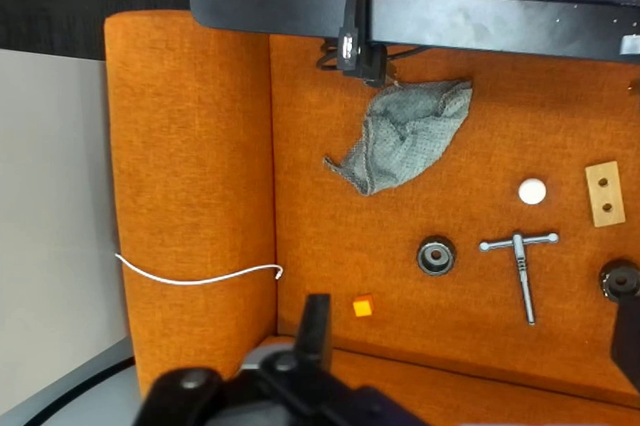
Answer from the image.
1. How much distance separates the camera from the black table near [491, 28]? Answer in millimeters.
423
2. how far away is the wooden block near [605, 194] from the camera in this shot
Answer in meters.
0.729
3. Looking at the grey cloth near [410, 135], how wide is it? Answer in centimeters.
13.0
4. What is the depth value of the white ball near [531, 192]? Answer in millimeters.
737
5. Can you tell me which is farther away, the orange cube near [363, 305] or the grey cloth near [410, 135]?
orange cube
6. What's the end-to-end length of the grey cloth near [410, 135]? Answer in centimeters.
20.3
